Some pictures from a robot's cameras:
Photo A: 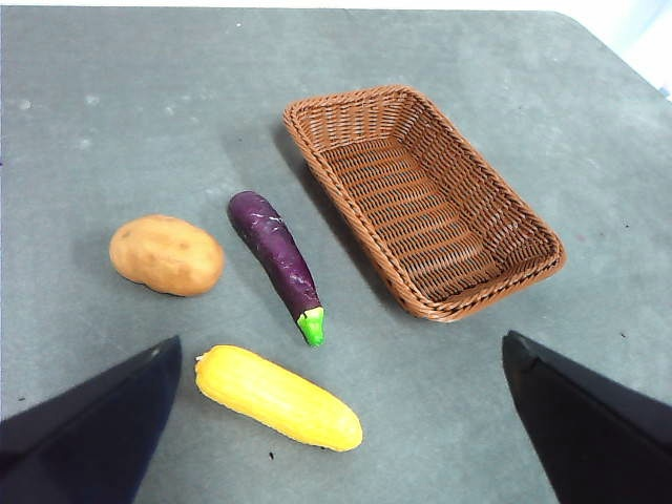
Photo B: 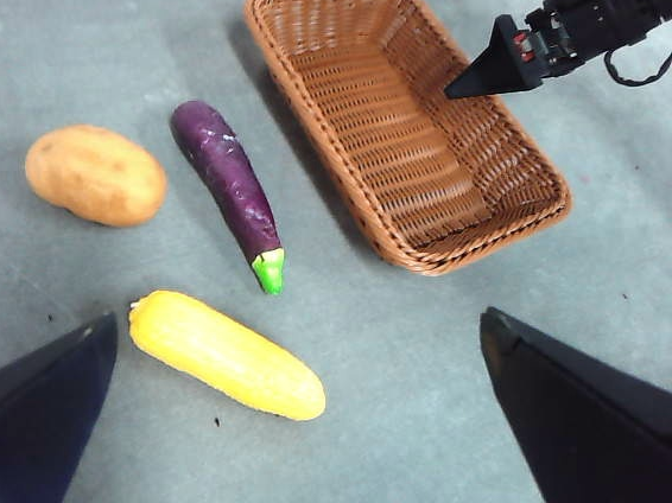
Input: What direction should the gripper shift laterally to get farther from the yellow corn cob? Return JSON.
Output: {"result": "right"}
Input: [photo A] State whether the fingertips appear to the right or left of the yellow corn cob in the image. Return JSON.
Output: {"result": "right"}
